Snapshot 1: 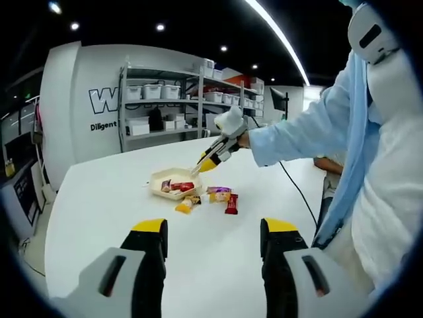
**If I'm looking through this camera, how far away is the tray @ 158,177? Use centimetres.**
54.6 centimetres.

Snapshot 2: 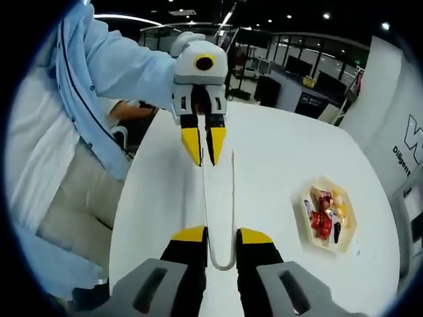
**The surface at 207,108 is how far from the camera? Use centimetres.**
19.6 centimetres.

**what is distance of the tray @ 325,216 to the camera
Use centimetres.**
23.1 centimetres.

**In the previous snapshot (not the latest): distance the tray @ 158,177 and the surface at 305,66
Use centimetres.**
499.7 centimetres.

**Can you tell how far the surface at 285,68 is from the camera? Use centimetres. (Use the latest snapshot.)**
202.8 centimetres.

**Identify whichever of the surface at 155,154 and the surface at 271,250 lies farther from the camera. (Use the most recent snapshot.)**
The surface at 155,154.

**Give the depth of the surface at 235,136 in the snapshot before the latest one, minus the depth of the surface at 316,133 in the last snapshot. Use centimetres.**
-16.6 centimetres.

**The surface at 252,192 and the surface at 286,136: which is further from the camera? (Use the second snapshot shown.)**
The surface at 286,136.

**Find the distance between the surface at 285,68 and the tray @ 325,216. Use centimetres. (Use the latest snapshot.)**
289.5 centimetres.

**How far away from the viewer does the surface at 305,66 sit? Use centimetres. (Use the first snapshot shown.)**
301.2 centimetres.

